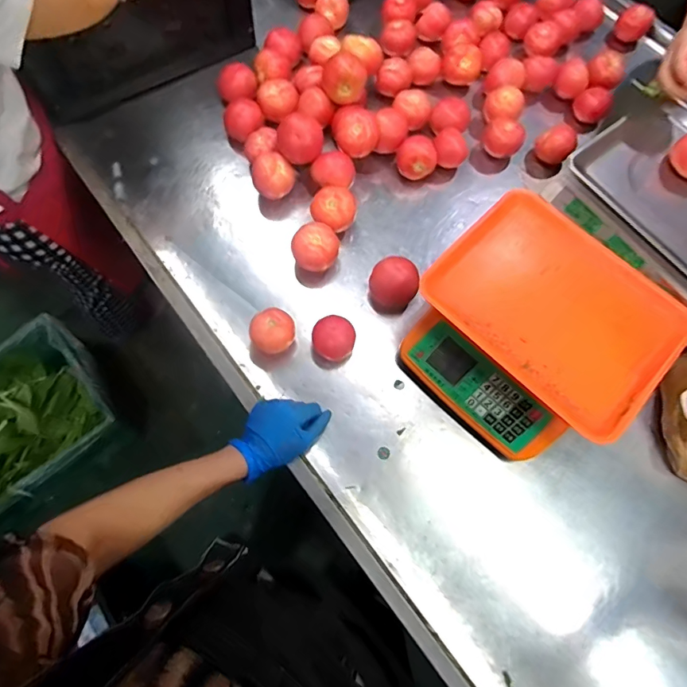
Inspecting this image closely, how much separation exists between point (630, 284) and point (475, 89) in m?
0.490

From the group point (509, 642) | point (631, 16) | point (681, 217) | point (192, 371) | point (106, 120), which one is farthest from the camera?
point (192, 371)

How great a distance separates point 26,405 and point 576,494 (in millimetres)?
1369

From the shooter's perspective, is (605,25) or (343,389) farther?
(605,25)

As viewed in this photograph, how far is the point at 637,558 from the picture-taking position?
0.597 metres

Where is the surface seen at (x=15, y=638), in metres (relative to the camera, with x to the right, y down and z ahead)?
(-0.169, 0.151, 0.231)

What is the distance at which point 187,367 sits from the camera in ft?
4.664

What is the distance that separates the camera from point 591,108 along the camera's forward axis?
79.7 centimetres

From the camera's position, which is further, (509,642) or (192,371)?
(192,371)

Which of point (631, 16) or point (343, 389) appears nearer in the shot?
point (343, 389)

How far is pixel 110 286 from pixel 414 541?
3.043ft

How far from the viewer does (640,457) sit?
0.637m

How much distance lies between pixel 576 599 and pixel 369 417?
333 millimetres

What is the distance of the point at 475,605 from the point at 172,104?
0.913 m

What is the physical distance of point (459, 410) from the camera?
62.4cm

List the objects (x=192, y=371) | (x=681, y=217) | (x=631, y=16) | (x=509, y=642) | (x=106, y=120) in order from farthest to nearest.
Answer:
(x=192, y=371) → (x=631, y=16) → (x=106, y=120) → (x=681, y=217) → (x=509, y=642)

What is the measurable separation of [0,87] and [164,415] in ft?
3.209

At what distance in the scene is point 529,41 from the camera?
84.2 cm

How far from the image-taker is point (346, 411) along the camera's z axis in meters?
0.645

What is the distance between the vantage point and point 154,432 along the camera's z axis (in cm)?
139.0

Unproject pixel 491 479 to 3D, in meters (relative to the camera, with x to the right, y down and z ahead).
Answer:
(0.201, 0.185, 0.620)

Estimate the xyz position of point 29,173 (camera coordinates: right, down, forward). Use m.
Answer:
(-0.505, -0.272, 0.711)

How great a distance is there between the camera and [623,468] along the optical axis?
2.081 ft
